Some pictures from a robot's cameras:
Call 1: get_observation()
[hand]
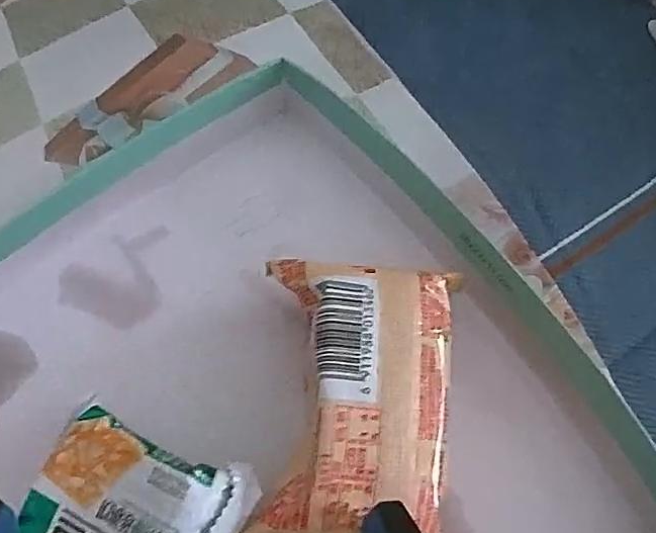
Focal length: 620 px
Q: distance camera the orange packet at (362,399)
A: Around 169 millimetres.
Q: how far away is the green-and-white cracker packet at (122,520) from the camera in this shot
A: Around 157 millimetres.
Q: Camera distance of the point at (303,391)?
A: Around 209 millimetres.
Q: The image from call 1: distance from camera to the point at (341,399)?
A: Around 168 millimetres.
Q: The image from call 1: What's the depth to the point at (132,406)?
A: Around 207 millimetres.
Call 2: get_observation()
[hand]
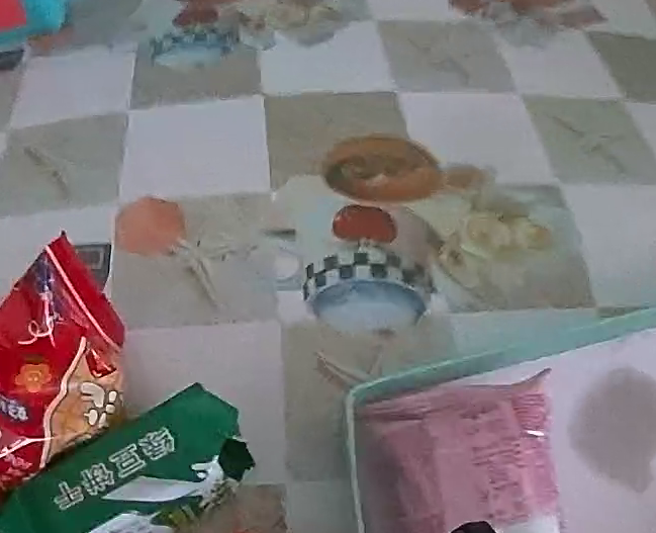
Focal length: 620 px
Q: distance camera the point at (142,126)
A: Around 290 millimetres.
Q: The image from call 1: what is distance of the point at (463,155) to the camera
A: Around 257 millimetres.
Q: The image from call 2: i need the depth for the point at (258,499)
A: Around 200 millimetres.
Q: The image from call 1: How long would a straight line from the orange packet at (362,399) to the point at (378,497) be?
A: Around 28 millimetres.
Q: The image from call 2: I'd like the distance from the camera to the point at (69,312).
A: Around 174 millimetres.
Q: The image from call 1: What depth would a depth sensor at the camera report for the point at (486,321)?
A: Around 217 millimetres.
